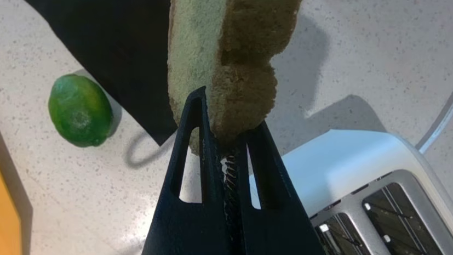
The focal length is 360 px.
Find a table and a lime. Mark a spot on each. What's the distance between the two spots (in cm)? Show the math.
Table: pixel (354, 82), depth ≈ 41.2 cm
Lime: pixel (81, 108), depth ≈ 36.2 cm
Difference across the image ≈ 30.3 cm
Depth difference = 41.2 - 36.2 = 5.0 cm
Total distance = √(difference across the image² + depth difference²) = √(30.3² + 5.0²) = 30.7 cm
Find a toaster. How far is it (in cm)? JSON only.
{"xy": [380, 215], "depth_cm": 24.5}
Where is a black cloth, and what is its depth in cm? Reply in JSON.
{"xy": [107, 0], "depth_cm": 40.5}
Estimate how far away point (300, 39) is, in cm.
41.8
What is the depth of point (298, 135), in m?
0.41
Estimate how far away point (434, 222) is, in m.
0.24
